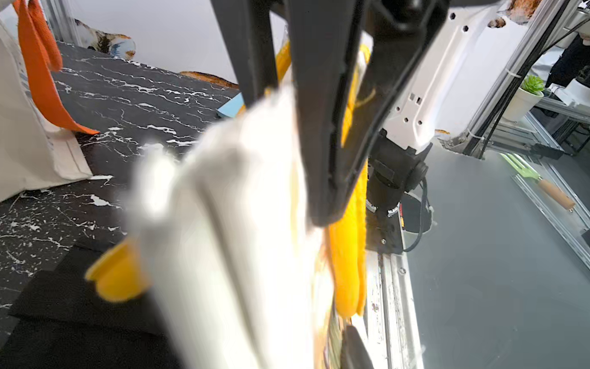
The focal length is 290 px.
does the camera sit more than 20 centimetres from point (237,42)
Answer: Nope.
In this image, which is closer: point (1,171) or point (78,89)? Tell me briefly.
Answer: Point (1,171) is closest.
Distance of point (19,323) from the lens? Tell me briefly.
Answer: It's about 30.4 centimetres away.
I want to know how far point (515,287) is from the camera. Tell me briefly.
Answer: Depth: 43.7 centimetres.
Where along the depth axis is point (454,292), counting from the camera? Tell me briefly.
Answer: Around 41.2 centimetres.
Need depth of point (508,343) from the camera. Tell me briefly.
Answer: Point (508,343) sits about 37.1 centimetres away.
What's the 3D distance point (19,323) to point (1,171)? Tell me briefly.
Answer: About 19.5 centimetres.
